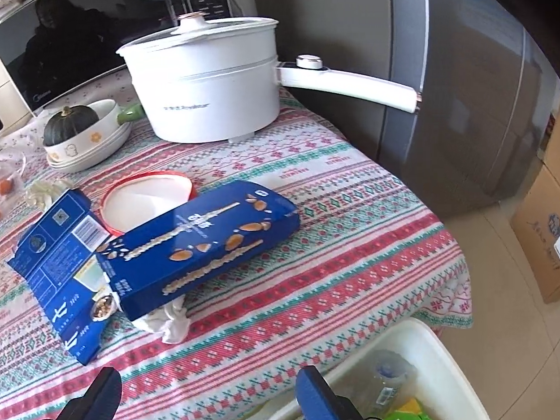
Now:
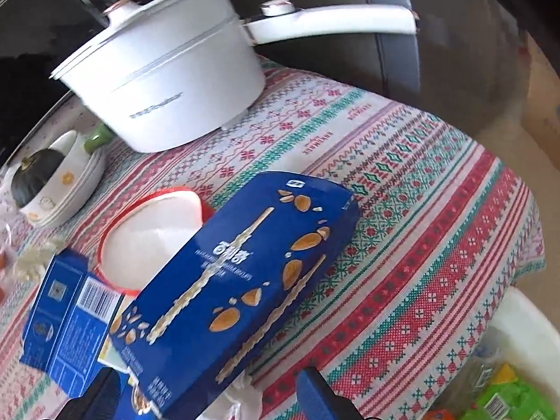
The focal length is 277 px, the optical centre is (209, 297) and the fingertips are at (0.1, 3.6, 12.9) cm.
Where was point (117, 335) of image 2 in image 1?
[102, 253]
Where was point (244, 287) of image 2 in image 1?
[200, 241]
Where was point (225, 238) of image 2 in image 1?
[199, 212]
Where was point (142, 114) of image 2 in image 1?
[173, 109]
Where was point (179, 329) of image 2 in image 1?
[149, 255]
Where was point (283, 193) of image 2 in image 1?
[249, 196]
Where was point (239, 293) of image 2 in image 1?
[196, 243]
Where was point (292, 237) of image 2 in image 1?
[243, 222]
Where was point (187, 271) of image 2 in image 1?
[165, 225]
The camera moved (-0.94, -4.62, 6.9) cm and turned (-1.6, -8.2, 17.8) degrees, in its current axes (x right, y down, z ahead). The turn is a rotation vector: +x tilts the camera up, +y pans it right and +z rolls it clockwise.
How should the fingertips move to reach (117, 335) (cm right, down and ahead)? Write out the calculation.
In image 1: (102, 253)
Lens distortion: small
With the camera's turn undone = (102, 253) rotated by (1.6, 8.2, -17.8) degrees = (136, 275)
Disparity in y = 275 - 335 = -60 px
Pixels from centre = 275 - 297 = -22 px
Depth = (focal length * move down - pixels from centre * move ahead) / disparity = (277 * (-4.62) - (-22) * 6.9) / (-60) = (-1279.74 - (-151.8)) / (-60) = -1127.94 / (-60) = 18.8 cm
Right of the camera: about -6.5 cm
Down from the camera: about 2.7 cm
From the fingertips = (right, down, depth) - fingertips = (-6.5, 2.7, 18.8) - (0.1, 3.6, 12.9) = (-6.6, -0.9, 5.9) cm
Between the fingers? no
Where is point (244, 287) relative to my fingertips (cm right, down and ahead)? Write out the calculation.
In image 1: (200, 241)
Lens distortion: small
With the camera's turn undone = (200, 241) rotated by (1.6, 8.2, -17.8) degrees = (221, 232)
Disparity in y = 232 - 287 = -55 px
Pixels from centre = 232 - 297 = -65 px
Depth = (focal length * move down - pixels from centre * move ahead) / disparity = (277 * (-4.62) - (-65) * 6.9) / (-55) = (-1279.74 - (-448.5)) / (-55) = -831.24 / (-55) = 15.1 cm
Right of the camera = (x - centre x) * depth / focal length = (244 - 209) * 15.1 / 277 = 1.9 cm
Down from the camera = (y - centre y) * depth / focal length = (287 - 297) * 15.1 / 277 = -0.5 cm
From the fingertips = (right, down, depth) - fingertips = (1.9, -0.5, 15.1) - (0.1, 3.6, 12.9) = (1.8, -4.1, 2.2) cm
Between the fingers? no
